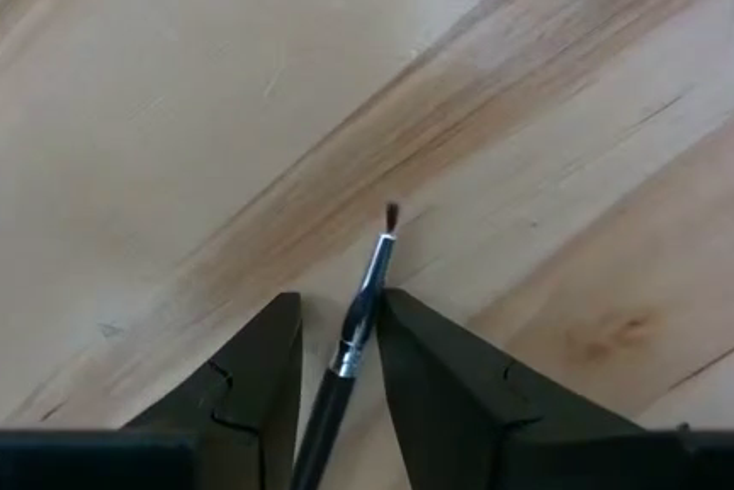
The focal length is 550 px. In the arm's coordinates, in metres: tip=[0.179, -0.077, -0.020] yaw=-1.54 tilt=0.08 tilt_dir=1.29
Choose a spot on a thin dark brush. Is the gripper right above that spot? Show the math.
Thin dark brush: pixel (354, 339)
Spot straight below the gripper: (342, 312)
Gap right in the image ≈ 0.002 m
Gap up in the image ≈ -0.003 m
Image right, in the arm's axes = (cos(yaw), sin(yaw)) = (cos(-1.54), sin(-1.54)) = (0.031, -1.000)
Image up, in the arm's axes = (-sin(yaw), cos(yaw)) = (1.000, 0.031)
Move = gap right × image right + gap up × image up = 0.002 × (0.031, -1.000) + (-0.003) × (1.000, 0.031) = (-0.003, -0.002) m
New position = tip + move = (0.179, -0.077) + (-0.003, -0.002) = (0.176, -0.079) m
Length of the move = √((-0.003)² + (-0.002)²) = 0.004 m
Lined up (within 0.02 m)? 0.004 < 0.02, so yes
